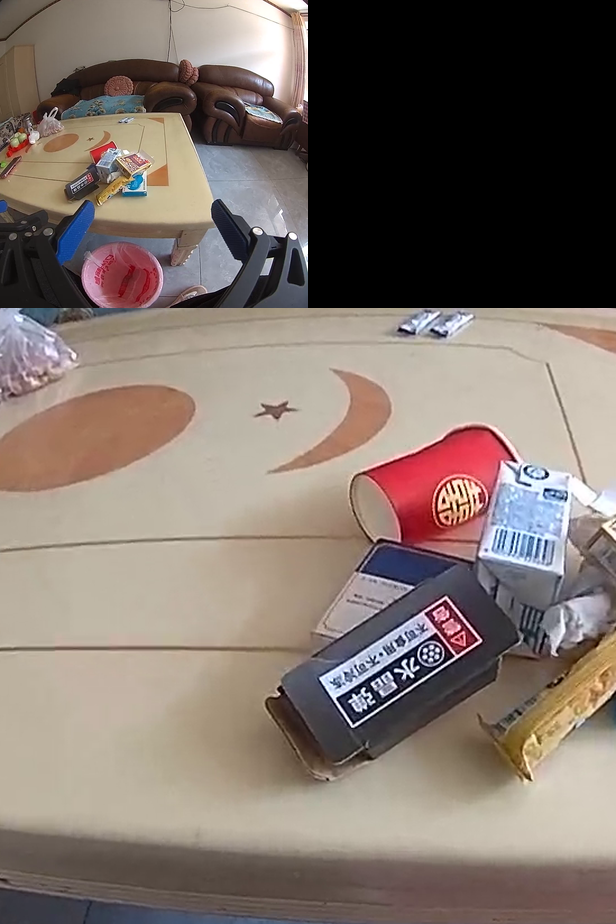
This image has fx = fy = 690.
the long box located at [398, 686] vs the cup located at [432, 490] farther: The cup
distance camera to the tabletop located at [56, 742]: 340 millimetres
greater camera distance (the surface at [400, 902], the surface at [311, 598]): The surface at [311, 598]
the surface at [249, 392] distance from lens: 625 millimetres
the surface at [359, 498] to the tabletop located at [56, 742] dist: 224 millimetres
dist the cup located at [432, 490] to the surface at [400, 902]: 225 millimetres
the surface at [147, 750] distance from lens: 329 millimetres
